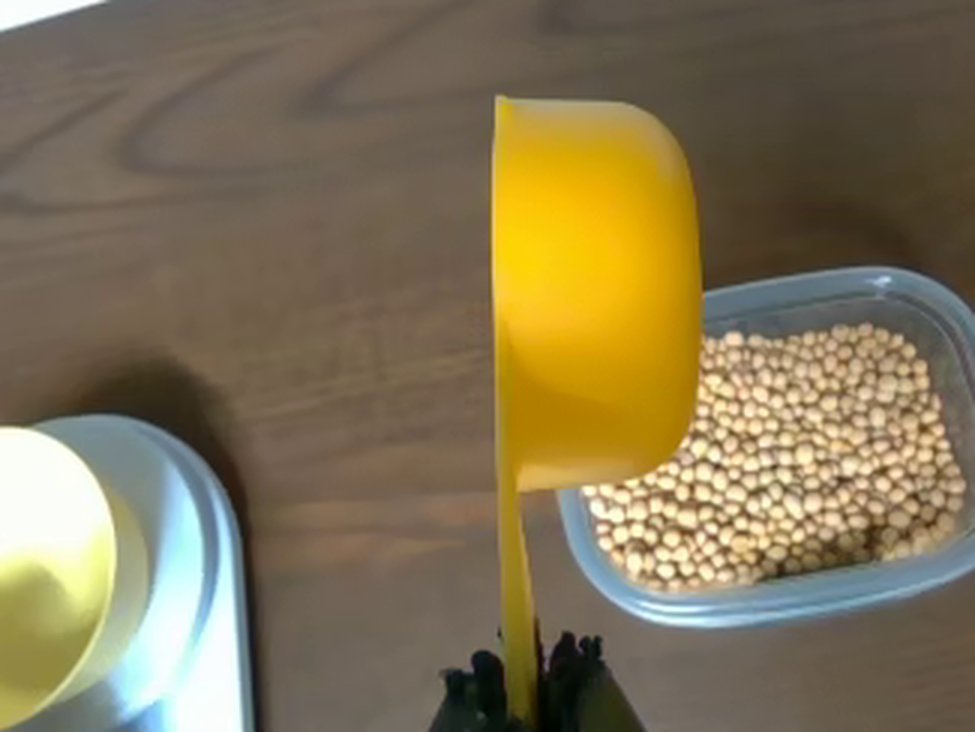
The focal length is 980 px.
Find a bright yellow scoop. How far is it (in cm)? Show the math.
Location: (601, 289)
Opposite edges: (496, 411), (691, 411)
Size in the image = 691 − 496 = 195 px
Physical size ≈ 2.3 cm
Distance = focal length × physical size / size in the image = 980 × 2.3 / 195 = 11.6 cm
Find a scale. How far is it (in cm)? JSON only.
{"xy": [199, 649], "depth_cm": 41.4}
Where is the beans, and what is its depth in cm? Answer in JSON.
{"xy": [814, 451], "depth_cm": 37.3}
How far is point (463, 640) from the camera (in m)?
0.418
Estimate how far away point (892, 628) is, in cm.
38.9
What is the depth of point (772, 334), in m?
0.381
